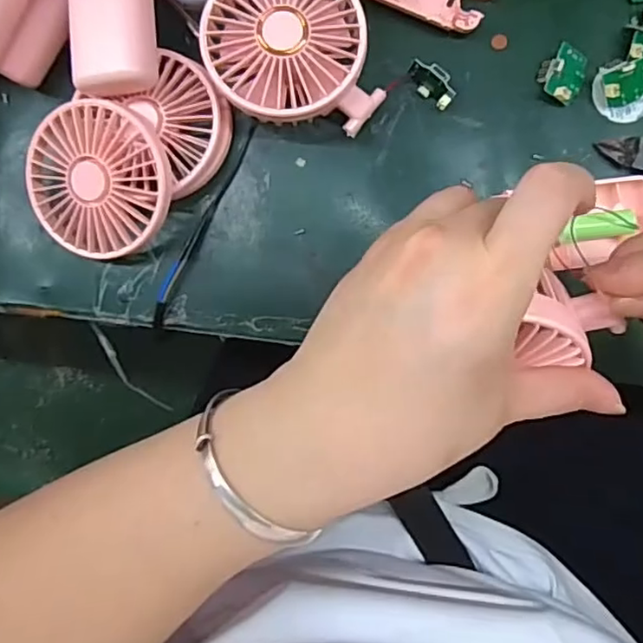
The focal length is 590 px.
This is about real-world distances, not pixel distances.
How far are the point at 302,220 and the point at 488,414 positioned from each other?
6.81 inches

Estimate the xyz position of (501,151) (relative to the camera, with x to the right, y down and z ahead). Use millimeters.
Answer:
(104, -100, 327)

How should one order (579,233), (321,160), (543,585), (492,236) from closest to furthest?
(492,236) < (579,233) < (321,160) < (543,585)

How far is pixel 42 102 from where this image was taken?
35.7 centimetres

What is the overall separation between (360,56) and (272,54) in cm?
4.7

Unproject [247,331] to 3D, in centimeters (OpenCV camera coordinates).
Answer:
(-4.2, 0.2, 35.1)

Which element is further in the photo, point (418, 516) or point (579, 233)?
point (418, 516)

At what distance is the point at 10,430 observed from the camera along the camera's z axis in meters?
1.114

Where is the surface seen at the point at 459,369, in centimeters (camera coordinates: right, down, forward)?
(4.6, 1.4, 20.1)

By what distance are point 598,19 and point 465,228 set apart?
0.211 meters

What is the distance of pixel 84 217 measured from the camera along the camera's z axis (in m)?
0.333

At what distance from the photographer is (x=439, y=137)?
1.091 feet

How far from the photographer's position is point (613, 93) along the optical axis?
306 millimetres

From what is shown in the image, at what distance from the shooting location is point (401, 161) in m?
0.337

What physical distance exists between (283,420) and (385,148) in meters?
0.188

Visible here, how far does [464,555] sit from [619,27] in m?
0.323

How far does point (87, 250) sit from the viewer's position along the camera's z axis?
1.119 ft

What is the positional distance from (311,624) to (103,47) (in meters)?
0.296

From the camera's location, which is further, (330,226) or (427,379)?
(330,226)

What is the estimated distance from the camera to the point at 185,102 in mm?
333

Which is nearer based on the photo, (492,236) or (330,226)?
(492,236)

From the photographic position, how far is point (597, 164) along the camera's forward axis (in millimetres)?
319

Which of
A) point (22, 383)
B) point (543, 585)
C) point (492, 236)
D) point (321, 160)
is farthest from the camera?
point (22, 383)
